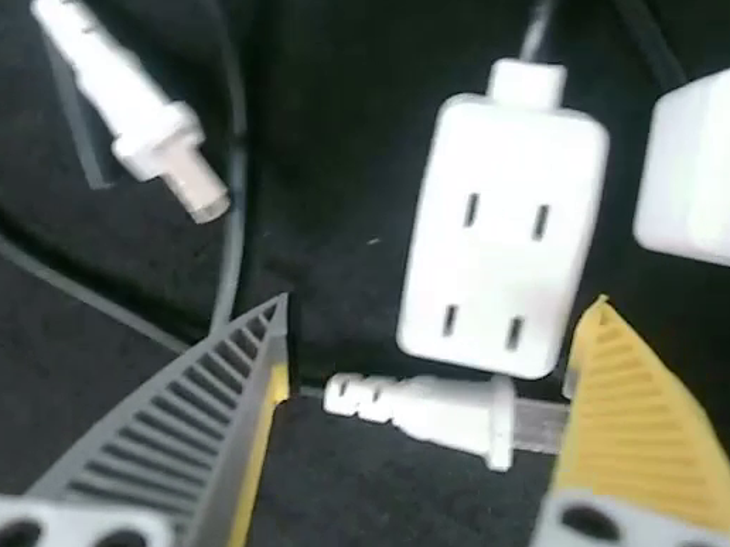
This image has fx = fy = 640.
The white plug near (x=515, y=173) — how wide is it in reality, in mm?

31 mm

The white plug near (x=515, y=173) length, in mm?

57 mm

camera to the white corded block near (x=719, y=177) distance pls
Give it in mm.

104 mm

